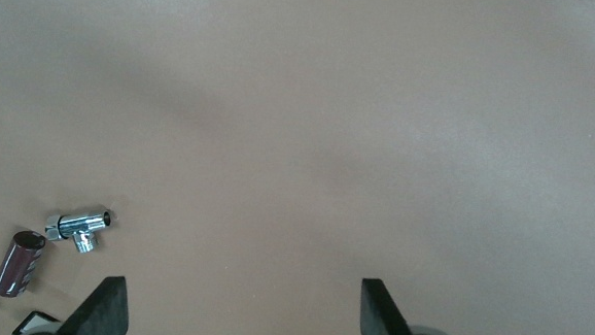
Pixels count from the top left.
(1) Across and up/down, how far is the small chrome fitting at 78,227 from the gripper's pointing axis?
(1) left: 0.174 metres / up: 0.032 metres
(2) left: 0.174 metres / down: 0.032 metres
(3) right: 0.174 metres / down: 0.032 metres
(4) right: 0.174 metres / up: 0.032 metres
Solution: (2) left: 0.174 metres / down: 0.032 metres
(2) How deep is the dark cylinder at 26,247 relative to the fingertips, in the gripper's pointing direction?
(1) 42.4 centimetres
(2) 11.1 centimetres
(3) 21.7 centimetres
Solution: (3) 21.7 centimetres
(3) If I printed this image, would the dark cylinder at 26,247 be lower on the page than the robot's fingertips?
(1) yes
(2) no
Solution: (2) no
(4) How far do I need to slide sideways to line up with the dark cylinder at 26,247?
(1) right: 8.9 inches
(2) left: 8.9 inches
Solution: (2) left: 8.9 inches
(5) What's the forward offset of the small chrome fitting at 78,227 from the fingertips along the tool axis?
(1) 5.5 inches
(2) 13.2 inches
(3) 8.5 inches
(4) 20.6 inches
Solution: (3) 8.5 inches
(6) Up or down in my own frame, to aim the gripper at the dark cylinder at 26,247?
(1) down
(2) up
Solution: (1) down
